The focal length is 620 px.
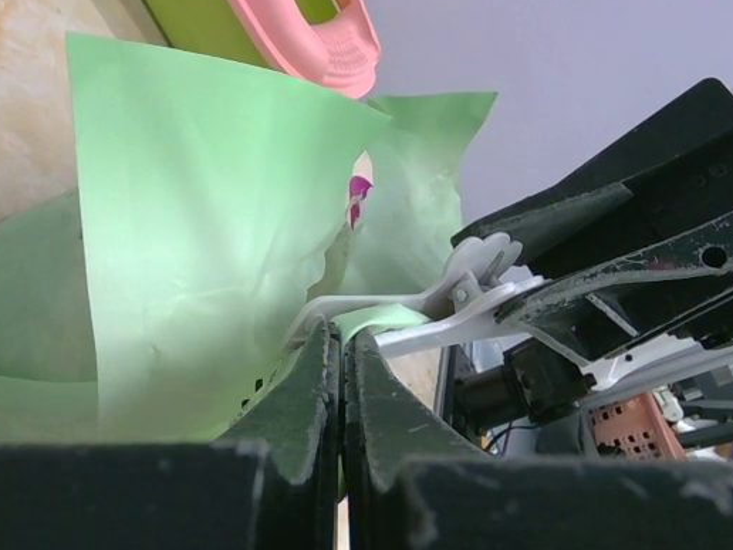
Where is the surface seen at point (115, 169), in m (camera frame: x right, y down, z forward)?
(-0.055, -0.023, 0.130)

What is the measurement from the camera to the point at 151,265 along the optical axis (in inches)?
5.57

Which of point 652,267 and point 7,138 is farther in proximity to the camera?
point 7,138

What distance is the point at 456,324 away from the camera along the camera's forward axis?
0.191 metres

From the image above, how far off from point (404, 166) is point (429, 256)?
33 millimetres

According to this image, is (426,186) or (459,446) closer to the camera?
(459,446)

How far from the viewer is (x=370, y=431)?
0.271 ft

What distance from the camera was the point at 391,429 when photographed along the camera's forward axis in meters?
0.083

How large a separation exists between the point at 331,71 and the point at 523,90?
0.456 m

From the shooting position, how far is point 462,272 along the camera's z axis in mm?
200

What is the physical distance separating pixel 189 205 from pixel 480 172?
0.811 metres

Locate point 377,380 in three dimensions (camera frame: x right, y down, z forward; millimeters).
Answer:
(2, 18, 104)

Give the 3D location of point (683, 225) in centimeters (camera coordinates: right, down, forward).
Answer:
(12.3, -1.9, 24.2)

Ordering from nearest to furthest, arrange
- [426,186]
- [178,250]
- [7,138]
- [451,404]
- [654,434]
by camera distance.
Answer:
[178,250] → [426,186] → [7,138] → [451,404] → [654,434]

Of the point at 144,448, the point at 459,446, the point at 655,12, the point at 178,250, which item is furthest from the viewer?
the point at 655,12

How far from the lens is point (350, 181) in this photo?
20.0 cm

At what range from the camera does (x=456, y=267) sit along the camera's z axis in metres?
0.199

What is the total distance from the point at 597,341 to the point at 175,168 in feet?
0.600

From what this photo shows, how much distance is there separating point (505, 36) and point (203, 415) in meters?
0.792

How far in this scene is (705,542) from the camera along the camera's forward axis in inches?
1.23

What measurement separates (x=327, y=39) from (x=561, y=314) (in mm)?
397

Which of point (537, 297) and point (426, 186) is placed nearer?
point (537, 297)

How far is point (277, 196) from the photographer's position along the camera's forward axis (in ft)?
0.560
